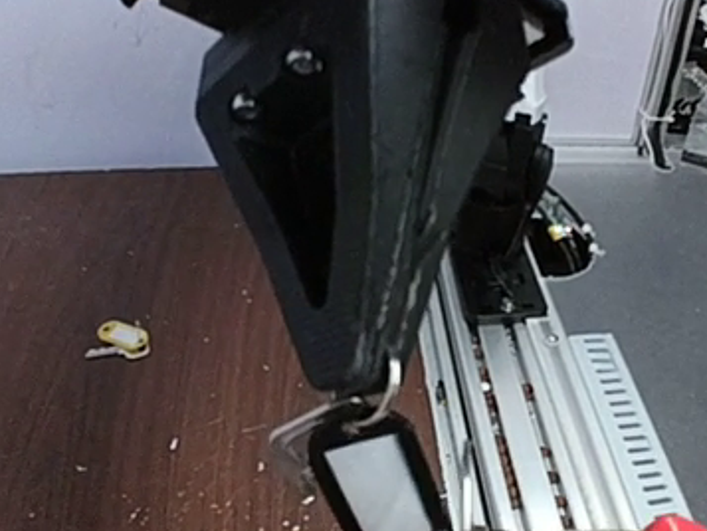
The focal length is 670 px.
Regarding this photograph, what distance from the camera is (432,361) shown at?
0.507 meters

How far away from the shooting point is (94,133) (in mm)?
760

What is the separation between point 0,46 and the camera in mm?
686

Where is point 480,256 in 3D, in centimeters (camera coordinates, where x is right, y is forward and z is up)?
(11.1, 57.9, 0.8)

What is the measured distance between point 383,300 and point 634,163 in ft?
2.352

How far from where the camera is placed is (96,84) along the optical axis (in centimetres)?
72.1

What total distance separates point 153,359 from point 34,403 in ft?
0.331

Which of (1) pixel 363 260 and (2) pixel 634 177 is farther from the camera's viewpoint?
(2) pixel 634 177

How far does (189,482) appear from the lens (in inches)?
16.52

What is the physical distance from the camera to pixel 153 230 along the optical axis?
25.04 inches

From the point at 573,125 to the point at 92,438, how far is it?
0.616 meters

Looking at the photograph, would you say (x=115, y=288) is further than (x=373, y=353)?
Yes

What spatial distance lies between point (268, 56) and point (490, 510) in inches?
13.82

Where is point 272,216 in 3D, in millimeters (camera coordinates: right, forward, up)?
(-17, 135, 10)

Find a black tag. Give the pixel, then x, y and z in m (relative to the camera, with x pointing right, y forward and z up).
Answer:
(379, 482), at (0.004, 0.125, -0.042)

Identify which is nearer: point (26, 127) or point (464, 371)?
point (464, 371)

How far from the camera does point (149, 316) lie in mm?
543

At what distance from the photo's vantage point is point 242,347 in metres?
0.517
